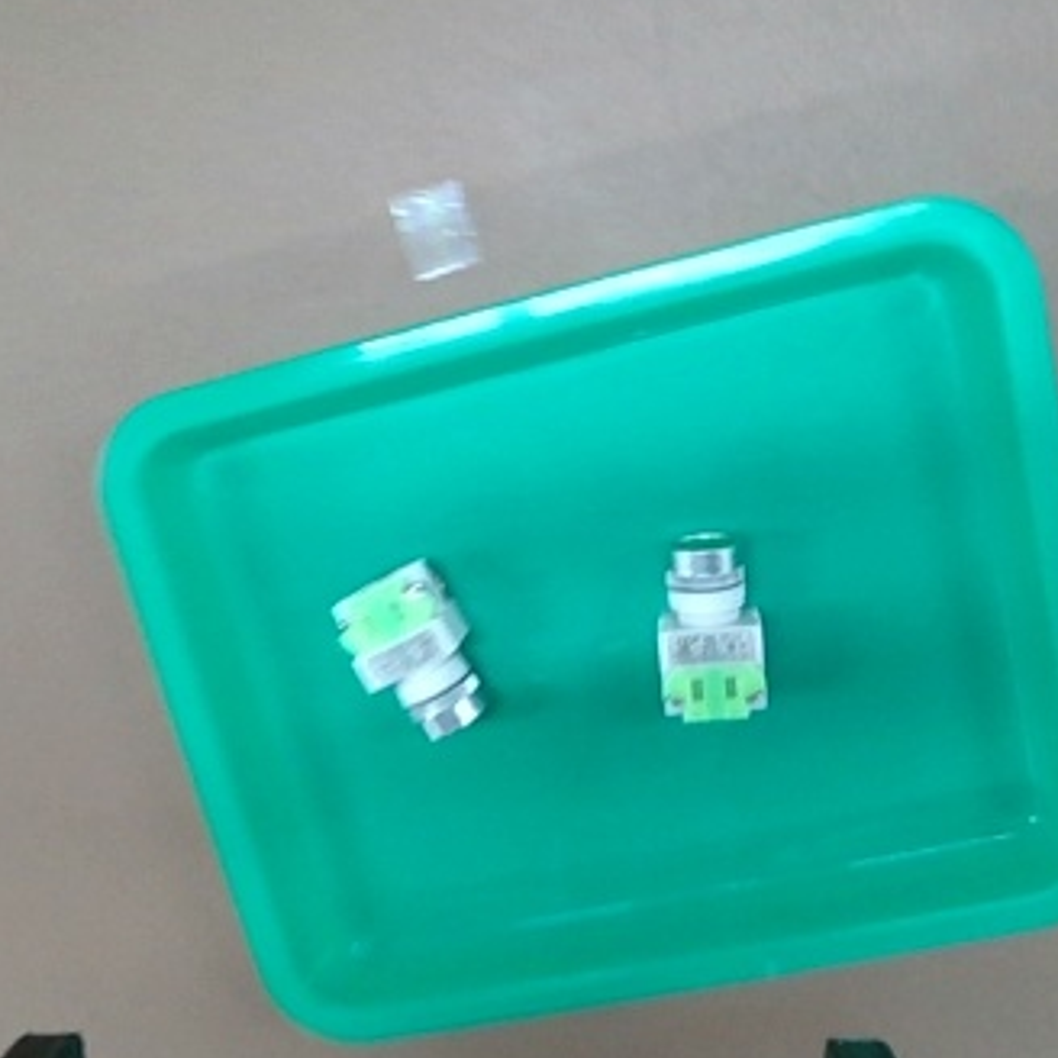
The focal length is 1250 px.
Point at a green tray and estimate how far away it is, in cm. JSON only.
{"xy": [833, 395], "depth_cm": 43.6}
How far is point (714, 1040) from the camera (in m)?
0.516
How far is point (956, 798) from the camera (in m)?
0.473
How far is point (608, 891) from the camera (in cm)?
49.9
